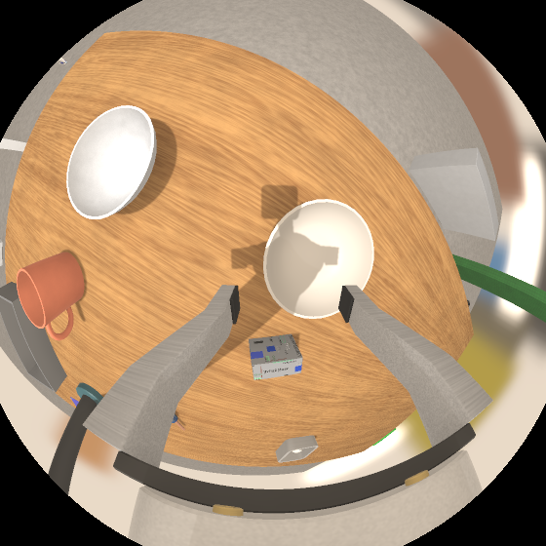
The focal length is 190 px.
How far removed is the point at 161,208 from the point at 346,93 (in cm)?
164.3

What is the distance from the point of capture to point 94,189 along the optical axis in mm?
136

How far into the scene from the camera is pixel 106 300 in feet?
0.634

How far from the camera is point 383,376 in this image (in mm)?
369

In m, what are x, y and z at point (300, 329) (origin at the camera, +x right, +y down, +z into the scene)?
(0.040, 0.081, 0.263)

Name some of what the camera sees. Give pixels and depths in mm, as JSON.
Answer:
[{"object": "mug", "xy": [66, 286], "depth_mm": 138}, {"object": "tray", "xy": [293, 446], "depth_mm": 362}, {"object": "bowl", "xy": [317, 257], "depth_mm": 230}, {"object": "box", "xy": [274, 357], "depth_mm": 214}]

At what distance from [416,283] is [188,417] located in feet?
1.786

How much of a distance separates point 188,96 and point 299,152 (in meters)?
0.161

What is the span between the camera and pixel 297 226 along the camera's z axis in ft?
0.684

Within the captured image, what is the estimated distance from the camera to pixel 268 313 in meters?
0.245

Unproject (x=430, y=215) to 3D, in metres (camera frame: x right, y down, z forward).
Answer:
(0.296, -0.107, 0.255)

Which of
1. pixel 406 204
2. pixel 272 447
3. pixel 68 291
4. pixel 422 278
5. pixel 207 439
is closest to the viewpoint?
pixel 68 291

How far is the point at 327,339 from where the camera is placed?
280 mm

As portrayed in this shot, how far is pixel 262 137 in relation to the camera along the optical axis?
0.177m

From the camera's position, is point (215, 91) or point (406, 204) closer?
point (215, 91)

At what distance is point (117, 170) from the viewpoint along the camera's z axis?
0.483ft

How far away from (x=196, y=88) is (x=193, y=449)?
800 mm

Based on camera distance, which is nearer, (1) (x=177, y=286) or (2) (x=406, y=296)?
(1) (x=177, y=286)
